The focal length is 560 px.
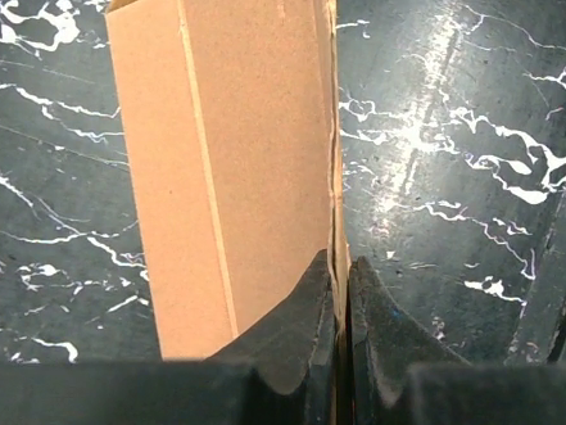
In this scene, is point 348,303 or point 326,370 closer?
point 326,370

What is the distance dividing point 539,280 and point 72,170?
0.962 ft

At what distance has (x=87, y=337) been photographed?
13.19 inches

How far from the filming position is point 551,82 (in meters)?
0.332

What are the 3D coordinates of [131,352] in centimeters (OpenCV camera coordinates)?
(-8.6, 8.1, 33.7)

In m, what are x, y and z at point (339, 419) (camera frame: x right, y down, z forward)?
(0.010, 0.037, 0.100)

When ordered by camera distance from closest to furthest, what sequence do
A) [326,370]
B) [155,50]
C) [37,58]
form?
[326,370] < [155,50] < [37,58]

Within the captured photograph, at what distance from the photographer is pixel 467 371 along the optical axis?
0.105 ft

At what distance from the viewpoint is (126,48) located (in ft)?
0.739

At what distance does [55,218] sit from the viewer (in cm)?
32.9

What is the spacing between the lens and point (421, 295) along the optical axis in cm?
34.1

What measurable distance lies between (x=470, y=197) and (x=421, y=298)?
7.1cm

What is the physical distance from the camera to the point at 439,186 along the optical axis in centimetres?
33.5

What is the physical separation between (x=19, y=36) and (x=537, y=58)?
30.3 centimetres

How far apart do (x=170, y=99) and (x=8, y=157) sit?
0.154m

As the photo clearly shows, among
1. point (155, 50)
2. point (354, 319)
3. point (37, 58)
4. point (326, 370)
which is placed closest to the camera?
point (326, 370)

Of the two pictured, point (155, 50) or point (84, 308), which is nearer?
point (155, 50)

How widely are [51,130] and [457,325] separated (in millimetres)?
266

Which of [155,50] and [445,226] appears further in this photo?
[445,226]

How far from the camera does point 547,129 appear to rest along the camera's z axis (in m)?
0.335

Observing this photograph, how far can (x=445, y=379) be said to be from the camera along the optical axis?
0.105 ft

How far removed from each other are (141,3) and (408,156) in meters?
0.181

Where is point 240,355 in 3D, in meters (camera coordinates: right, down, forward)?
(-0.006, 0.020, 0.082)
